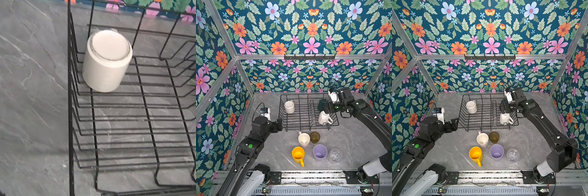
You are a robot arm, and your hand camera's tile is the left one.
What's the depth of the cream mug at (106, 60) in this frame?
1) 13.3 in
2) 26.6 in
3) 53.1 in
1)
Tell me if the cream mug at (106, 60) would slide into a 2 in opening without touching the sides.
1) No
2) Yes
1)
